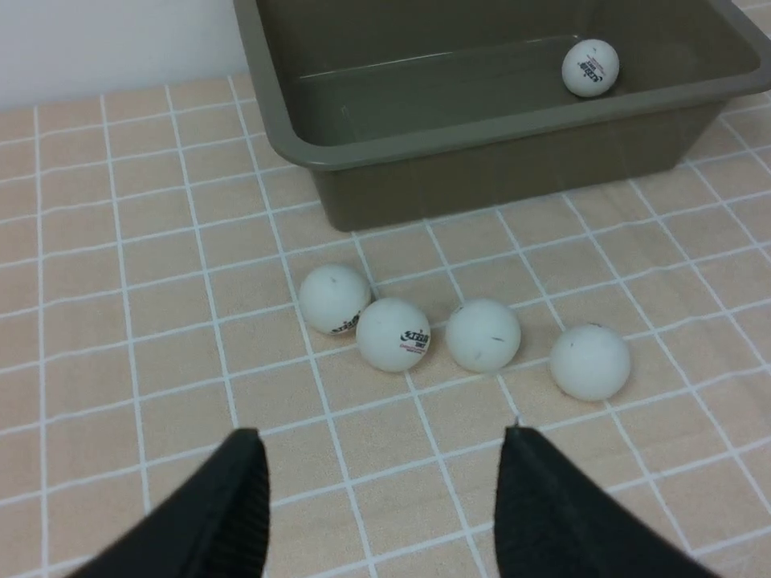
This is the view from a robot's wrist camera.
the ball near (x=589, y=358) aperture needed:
3.8 centimetres
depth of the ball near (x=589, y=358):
36.1 centimetres
